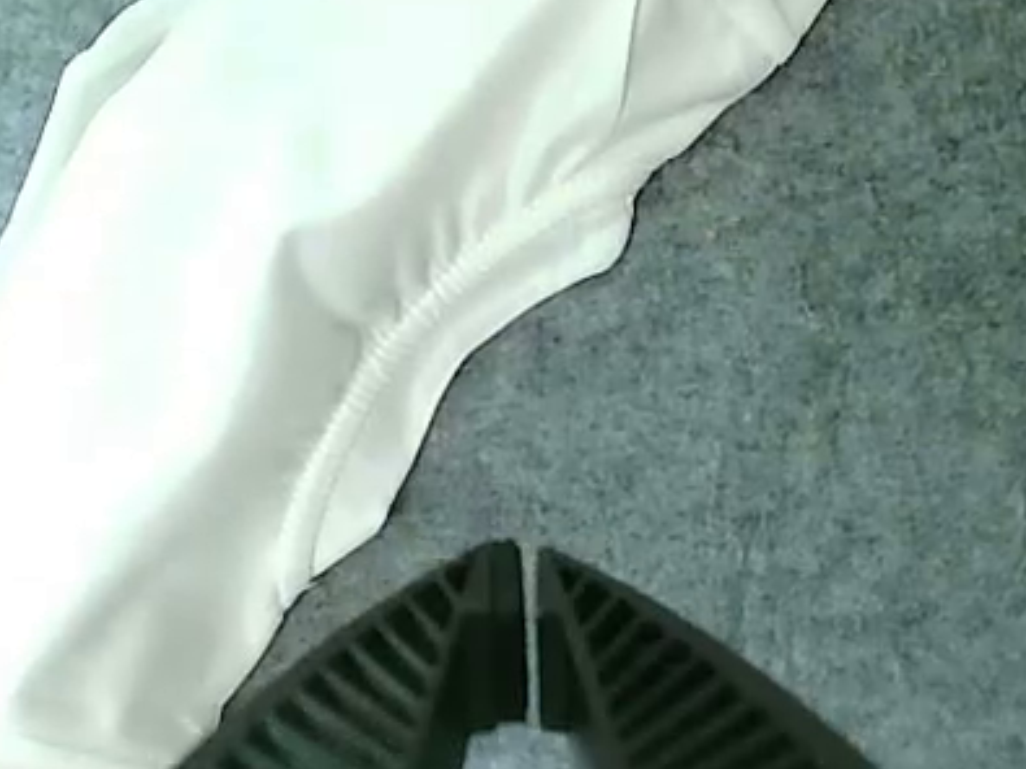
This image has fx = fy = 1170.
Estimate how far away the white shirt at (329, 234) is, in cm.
28.5
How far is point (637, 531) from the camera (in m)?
0.30
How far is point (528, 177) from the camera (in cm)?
29.2
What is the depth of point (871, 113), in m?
0.30
